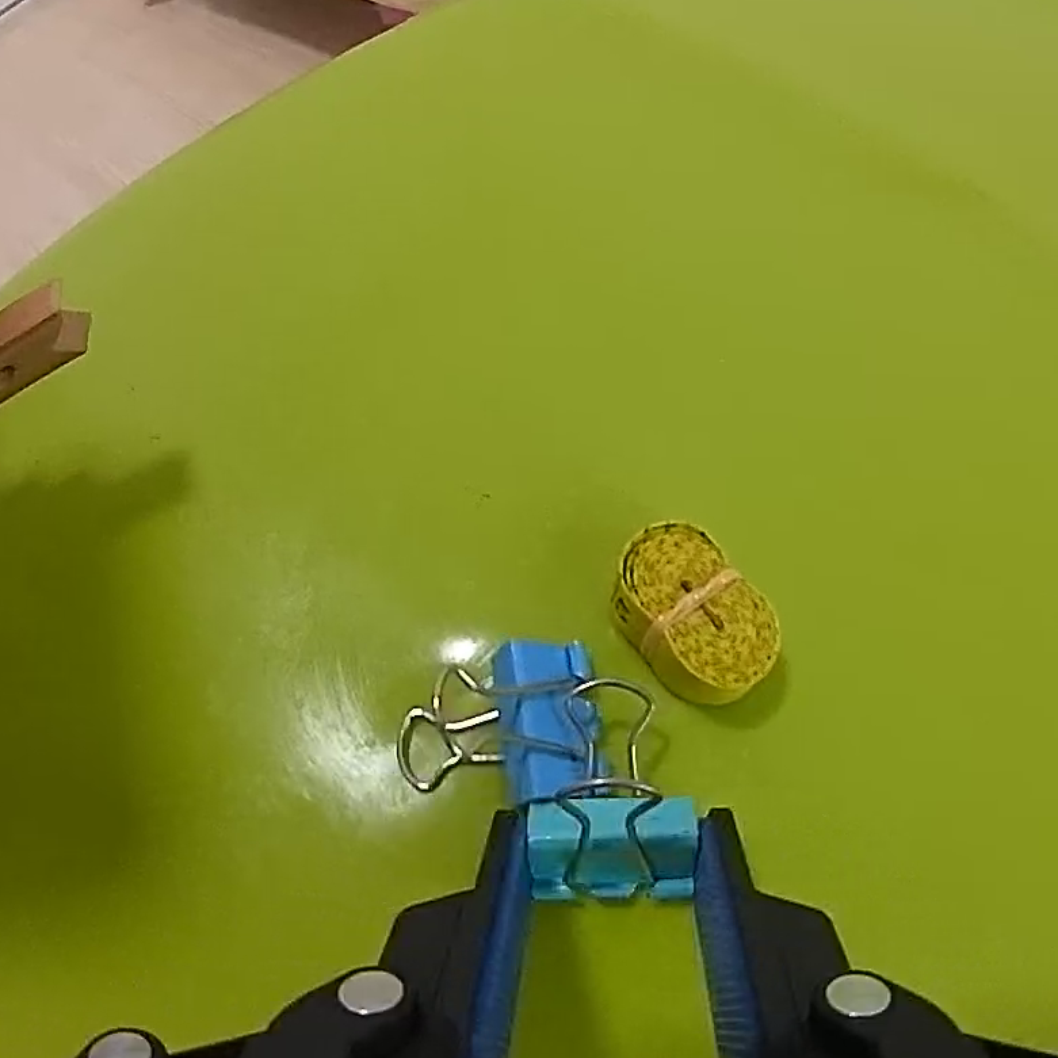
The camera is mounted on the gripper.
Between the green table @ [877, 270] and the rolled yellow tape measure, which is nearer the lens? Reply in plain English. Closer: the rolled yellow tape measure
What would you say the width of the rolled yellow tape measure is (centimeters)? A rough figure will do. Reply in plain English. 2 cm or so.
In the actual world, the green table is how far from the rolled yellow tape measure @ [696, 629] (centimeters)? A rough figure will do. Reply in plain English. approx 11 cm
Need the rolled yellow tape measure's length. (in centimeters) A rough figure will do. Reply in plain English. That's around 3 cm.
